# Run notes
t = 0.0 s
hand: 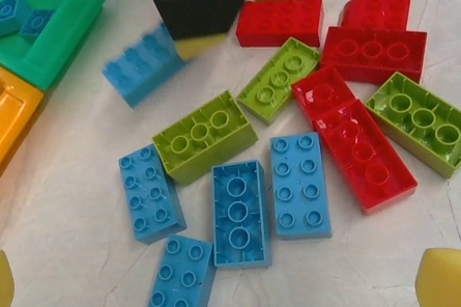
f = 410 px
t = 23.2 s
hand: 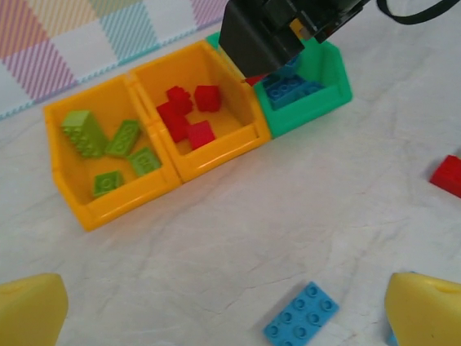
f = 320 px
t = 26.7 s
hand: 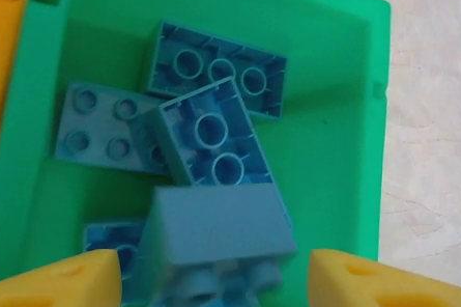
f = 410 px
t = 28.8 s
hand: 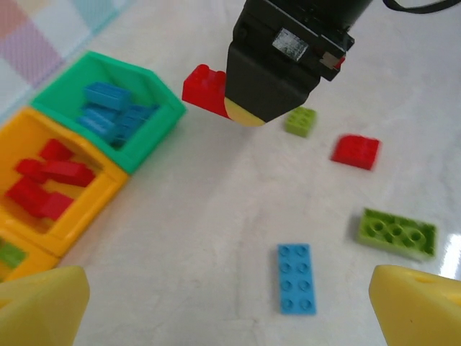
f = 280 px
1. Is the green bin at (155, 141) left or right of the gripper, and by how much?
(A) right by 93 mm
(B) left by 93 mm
(B)
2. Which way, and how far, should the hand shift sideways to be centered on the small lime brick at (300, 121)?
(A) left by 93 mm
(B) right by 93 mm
(B)
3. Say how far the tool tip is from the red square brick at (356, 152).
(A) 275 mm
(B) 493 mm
(A)
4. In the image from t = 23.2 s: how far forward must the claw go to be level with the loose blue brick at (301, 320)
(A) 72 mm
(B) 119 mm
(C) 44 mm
(B)
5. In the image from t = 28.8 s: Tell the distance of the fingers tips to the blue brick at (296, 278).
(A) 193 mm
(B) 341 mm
(A)
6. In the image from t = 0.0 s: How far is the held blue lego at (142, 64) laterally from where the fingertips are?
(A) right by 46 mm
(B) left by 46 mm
(B)
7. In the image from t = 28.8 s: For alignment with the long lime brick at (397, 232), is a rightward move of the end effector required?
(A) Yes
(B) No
(A)
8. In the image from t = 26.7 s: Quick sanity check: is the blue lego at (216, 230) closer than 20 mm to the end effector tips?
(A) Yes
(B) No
(A)
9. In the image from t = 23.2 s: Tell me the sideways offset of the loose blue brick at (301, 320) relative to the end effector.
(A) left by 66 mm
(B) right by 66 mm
(B)
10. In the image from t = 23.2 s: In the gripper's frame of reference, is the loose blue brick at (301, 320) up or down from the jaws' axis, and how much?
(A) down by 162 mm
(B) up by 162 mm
(A)
